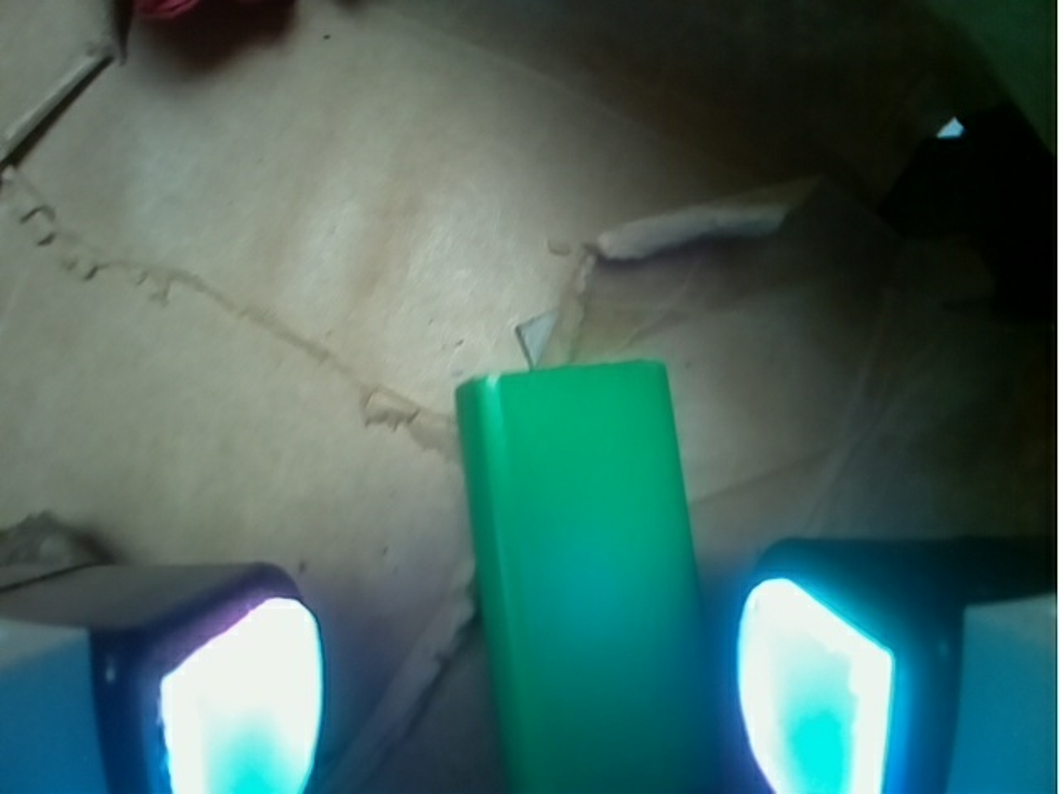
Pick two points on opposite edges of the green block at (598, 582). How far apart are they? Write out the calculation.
Actual size ≈ 2.9 cm
Edges: (482, 598), (695, 569)
Size in the image = sqrt((695 - 482)^2 + (598 - 569)^2) = 215 px
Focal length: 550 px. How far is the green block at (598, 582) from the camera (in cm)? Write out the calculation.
Distance from the camera = focal length * actual size / size in the image = 550 * 2.9 / 215 = 7.4 cm
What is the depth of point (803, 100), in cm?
9.5
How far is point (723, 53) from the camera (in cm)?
9.6
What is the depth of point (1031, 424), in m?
0.087
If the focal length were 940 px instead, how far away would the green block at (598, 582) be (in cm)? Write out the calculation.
Distance from the camera = focal length * actual size / size in the image = 940 * 2.9 / 215 = 12.7 cm
